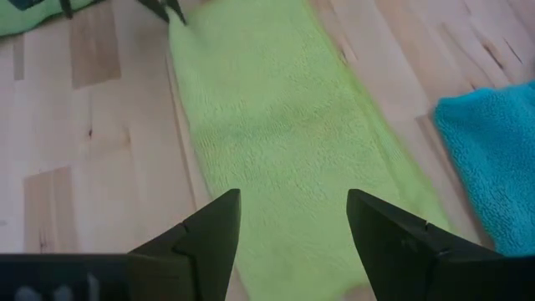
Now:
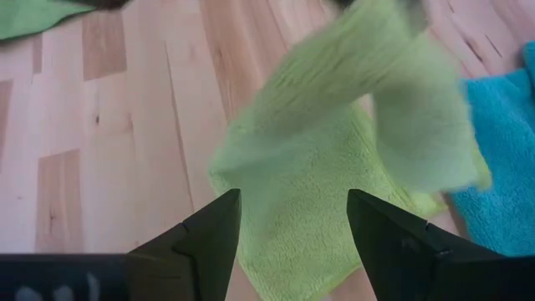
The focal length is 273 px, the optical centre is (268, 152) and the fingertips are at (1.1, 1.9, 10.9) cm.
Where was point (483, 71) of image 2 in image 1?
[504, 78]
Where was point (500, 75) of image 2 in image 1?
[522, 83]
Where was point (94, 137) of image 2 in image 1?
[88, 153]
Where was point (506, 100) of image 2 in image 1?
[532, 110]
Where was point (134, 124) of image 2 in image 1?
[132, 137]
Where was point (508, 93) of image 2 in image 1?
[533, 102]
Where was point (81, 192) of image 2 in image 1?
[74, 214]
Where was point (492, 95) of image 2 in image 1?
[520, 106]
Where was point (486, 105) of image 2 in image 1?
[514, 118]
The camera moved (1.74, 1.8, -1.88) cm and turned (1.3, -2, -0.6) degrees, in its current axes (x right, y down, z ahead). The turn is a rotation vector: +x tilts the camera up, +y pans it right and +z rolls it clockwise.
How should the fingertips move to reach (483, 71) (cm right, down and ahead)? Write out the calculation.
In image 1: (504, 78)
Lens distortion: small
Without the rotation = (504, 78) rotated by (-1.3, 2, 0.6) degrees = (520, 85)
Disparity in x = 520 - 483 = 37 px
Pixels from centre = 520 - 268 = 252 px
Depth = (focal length * move right - pixels from centre * move ahead) / disparity = (273 * 1.74 - 252 * (-1.88)) / 37 = (475.02 - (-473.76)) / 37 = 948.78 / 37 = 25.6 cm
Right of the camera: about 20.5 cm
Down from the camera: about -7.7 cm
From the fingertips = (right, down, depth) - fingertips = (20.5, -7.7, 25.6) - (1.1, 1.9, 10.9) = (19.4, -9.6, 14.7) cm
Would closing now pinch that exact spot? no
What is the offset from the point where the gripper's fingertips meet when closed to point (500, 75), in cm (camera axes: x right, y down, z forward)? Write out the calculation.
In image 1: (522, 83)
Lens distortion: small
Without the rotation = (522, 83) rotated by (-1.3, 2, 0.6) degrees = (540, 90)
Disparity in x = 540 - 500 = 40 px
Pixels from centre = 540 - 268 = 272 px
Depth = (focal length * move right - pixels from centre * move ahead) / disparity = (273 * 1.74 - 272 * (-1.88)) / 40 = (475.02 - (-511.36)) / 40 = 986.38 / 40 = 24.7 cm
Right of the camera: about 21.3 cm
Down from the camera: about -7.0 cm
From the fingertips = (right, down, depth) - fingertips = (21.3, -7.0, 24.7) - (1.1, 1.9, 10.9) = (20.2, -8.9, 13.8) cm
Would closing now pinch that exact spot? no
